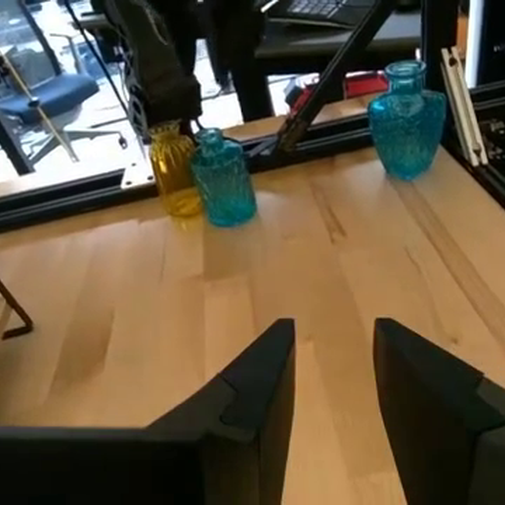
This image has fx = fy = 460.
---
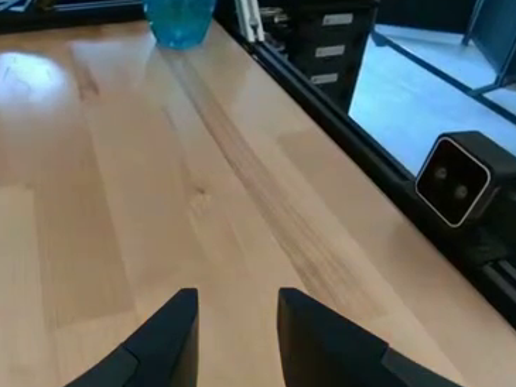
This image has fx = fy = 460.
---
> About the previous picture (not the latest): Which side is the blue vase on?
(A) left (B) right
B
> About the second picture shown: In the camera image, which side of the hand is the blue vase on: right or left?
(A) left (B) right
A
